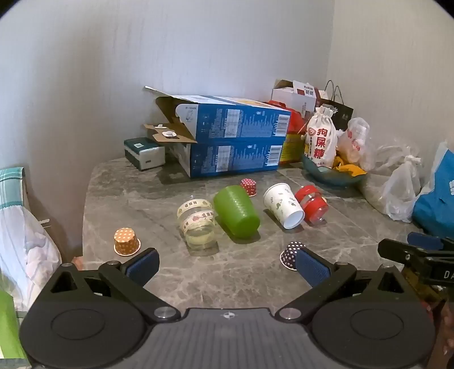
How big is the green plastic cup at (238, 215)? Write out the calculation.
Physical size ≈ 10.3 cm
Opposite edges: (223, 188), (251, 236)
Size in pixels = √((251 − 223)² + (236 − 188)²) = 56 px
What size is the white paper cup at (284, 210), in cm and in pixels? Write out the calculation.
Physical size ≈ 9.9 cm
Opposite edges: (271, 186), (294, 227)
Size in pixels = √((294 − 271)² + (227 − 186)²) = 47 px
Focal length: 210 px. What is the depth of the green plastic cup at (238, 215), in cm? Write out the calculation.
Distance = focal length × physical size / size in pixels = 210 × 10.3 / 56 = 38.6 cm
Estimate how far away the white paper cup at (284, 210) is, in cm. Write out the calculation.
Distance = focal length × physical size / size in pixels = 210 × 9.9 / 47 = 44.2 cm
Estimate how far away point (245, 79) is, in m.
0.753
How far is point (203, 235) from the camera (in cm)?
34.5
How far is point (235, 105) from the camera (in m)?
0.503
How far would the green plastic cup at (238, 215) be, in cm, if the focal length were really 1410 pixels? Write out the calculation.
Distance = focal length × physical size / size in pixels = 1410 × 10.3 / 56 = 259.3 cm
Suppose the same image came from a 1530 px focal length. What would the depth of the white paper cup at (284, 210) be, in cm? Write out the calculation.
Distance = focal length × physical size / size in pixels = 1530 × 9.9 / 47 = 322.3 cm
